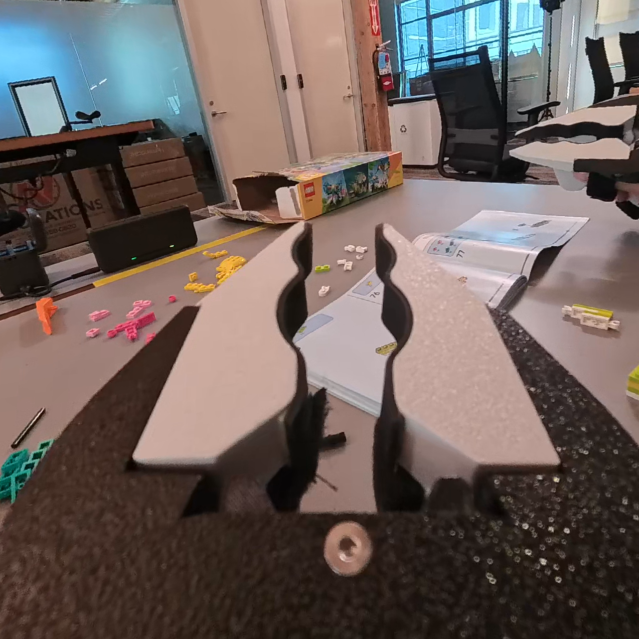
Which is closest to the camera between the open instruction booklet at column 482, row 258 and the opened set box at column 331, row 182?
the open instruction booklet
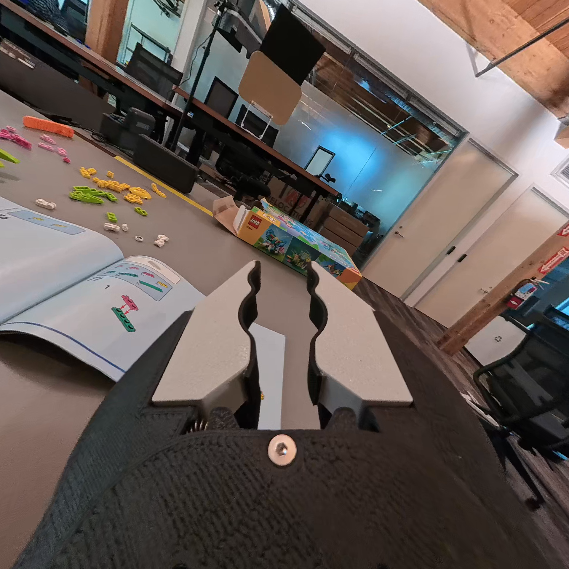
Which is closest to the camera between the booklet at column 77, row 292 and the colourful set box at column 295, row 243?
the booklet
